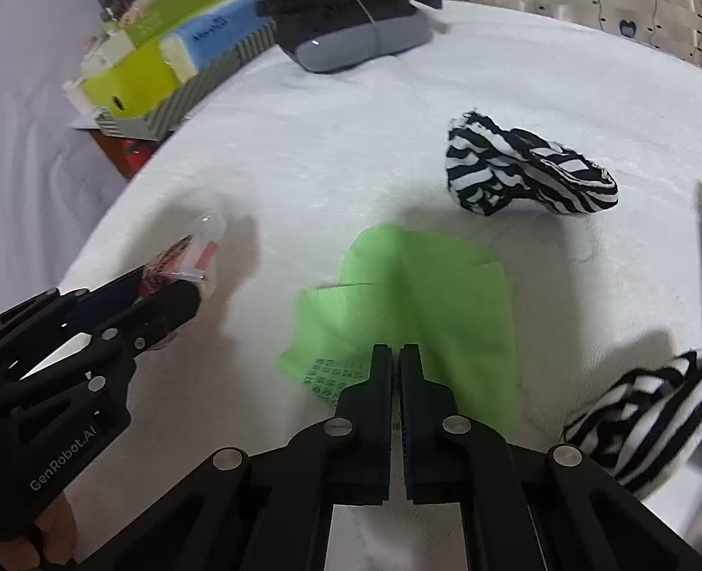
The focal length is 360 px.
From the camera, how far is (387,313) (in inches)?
5.41

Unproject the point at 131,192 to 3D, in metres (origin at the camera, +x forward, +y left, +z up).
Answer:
(0.274, 0.205, 0.082)

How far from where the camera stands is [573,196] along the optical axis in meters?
0.127

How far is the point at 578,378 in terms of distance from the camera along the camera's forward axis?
0.380ft

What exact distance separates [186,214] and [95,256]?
106 mm

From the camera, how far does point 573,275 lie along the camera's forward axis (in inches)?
5.36

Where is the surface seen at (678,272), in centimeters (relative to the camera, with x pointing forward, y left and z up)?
(11.8, -15.9, 0.4)

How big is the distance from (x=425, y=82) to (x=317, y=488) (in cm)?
26.8

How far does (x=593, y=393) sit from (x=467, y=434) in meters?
0.078

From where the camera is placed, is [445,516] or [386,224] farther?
[386,224]

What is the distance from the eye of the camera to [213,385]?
0.157 meters

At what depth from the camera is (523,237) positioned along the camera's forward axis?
15.2cm

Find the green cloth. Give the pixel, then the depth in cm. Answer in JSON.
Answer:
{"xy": [422, 296], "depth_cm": 13.6}

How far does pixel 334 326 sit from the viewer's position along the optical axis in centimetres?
14.4

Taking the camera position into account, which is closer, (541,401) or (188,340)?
(541,401)

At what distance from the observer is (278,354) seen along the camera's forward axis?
157 millimetres

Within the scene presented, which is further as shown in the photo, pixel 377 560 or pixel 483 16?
pixel 483 16

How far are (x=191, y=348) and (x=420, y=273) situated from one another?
0.122 m
